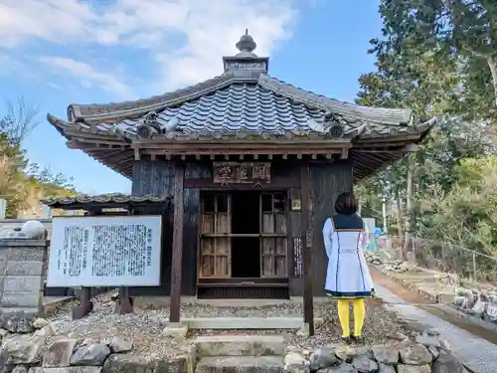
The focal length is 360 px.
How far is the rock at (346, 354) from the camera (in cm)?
439.1
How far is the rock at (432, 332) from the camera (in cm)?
485.9
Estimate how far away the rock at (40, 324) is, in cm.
512.5
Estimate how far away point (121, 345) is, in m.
4.520
